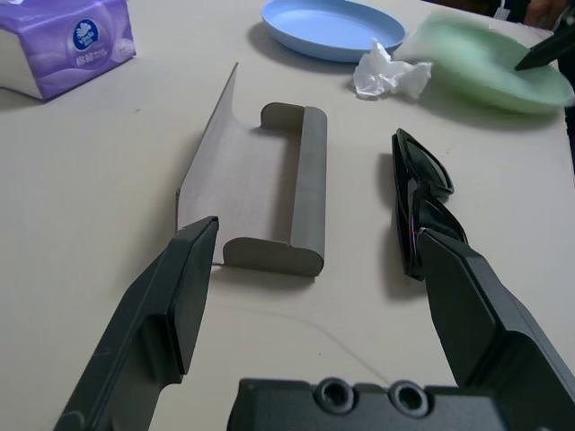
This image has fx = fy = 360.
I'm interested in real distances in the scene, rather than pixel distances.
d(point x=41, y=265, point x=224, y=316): 10.9 centimeters.
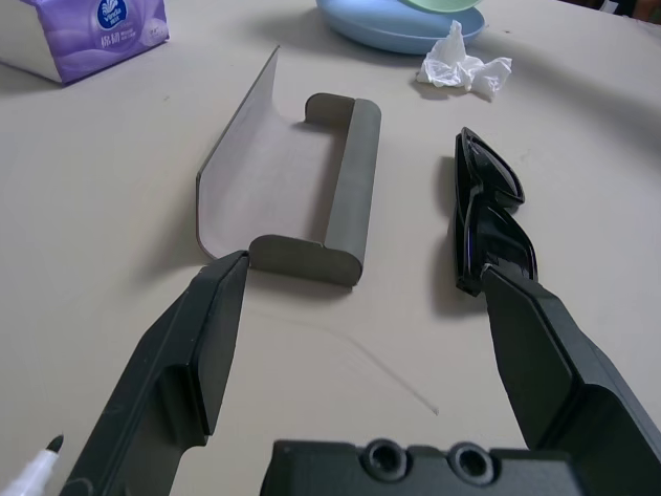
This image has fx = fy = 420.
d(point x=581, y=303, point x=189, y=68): 35.3 centimeters.
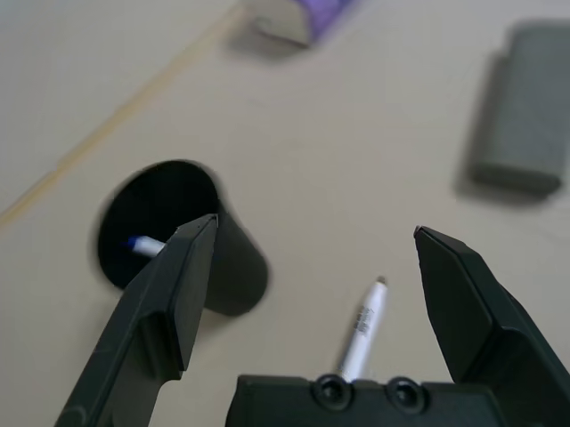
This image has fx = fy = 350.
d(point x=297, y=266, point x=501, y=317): 21.8 centimeters.
